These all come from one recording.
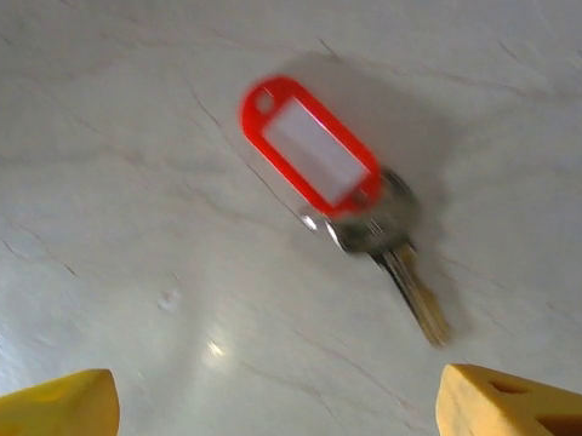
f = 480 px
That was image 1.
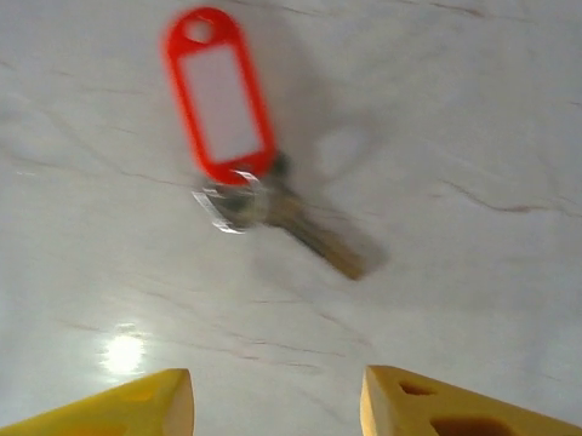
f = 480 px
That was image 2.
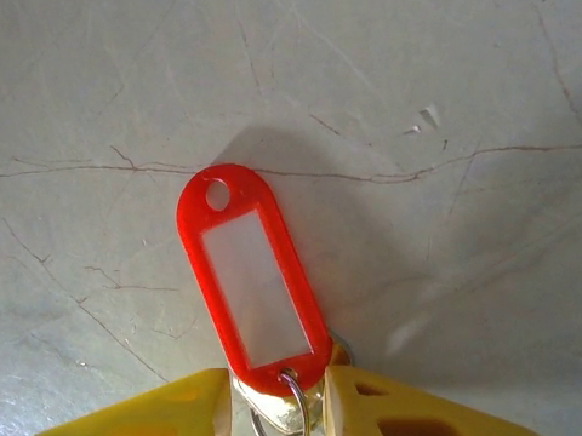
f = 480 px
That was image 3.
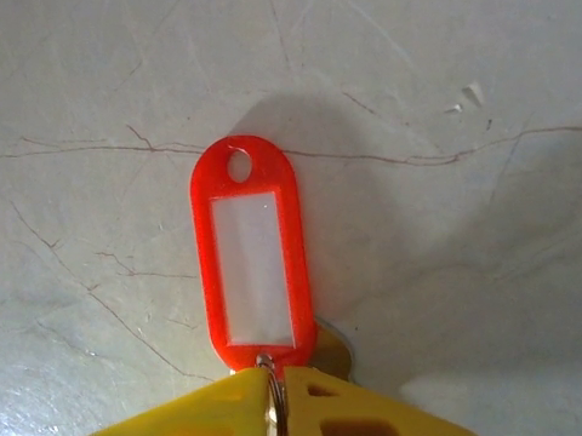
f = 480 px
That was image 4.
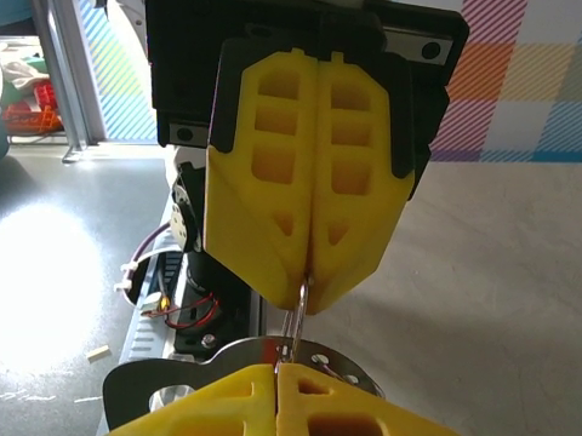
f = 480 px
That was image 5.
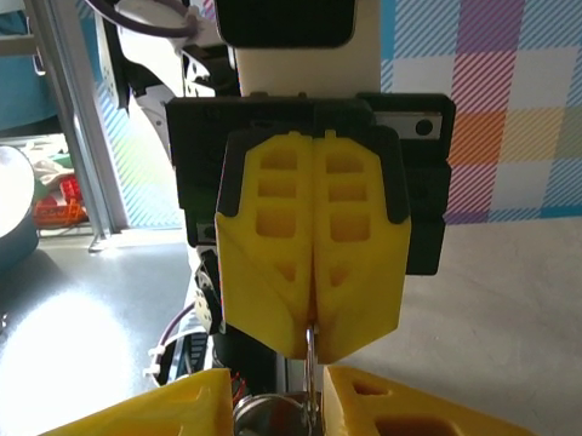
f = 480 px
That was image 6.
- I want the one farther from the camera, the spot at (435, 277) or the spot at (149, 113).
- The spot at (435, 277).
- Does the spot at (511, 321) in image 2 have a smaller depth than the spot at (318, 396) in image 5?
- No.
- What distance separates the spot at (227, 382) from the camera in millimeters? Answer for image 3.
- Roughly 87 mm.
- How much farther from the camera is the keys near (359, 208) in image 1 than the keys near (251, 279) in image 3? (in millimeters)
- 38 mm.
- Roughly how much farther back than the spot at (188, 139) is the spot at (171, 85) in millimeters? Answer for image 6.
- Roughly 192 mm.
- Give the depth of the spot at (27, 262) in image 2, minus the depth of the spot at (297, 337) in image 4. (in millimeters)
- 47 mm.
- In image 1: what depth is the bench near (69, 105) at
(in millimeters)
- Roughly 157 mm.
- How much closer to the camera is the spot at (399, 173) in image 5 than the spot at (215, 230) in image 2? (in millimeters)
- 22 mm.
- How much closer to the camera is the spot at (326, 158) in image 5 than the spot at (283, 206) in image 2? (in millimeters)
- 22 mm.
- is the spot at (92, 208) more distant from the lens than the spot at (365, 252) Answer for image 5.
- Yes.
